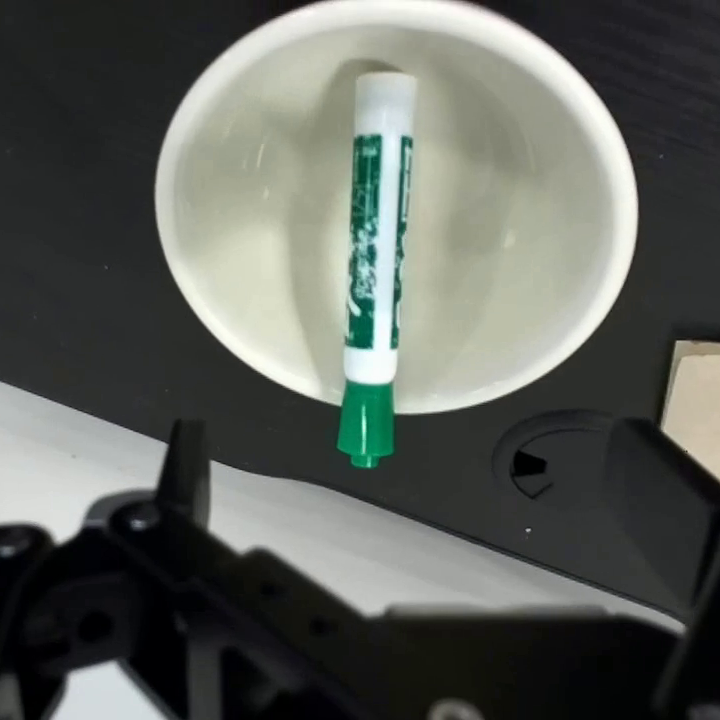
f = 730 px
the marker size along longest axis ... 11.7 cm
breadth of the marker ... 1.5 cm
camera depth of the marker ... 19.8 cm
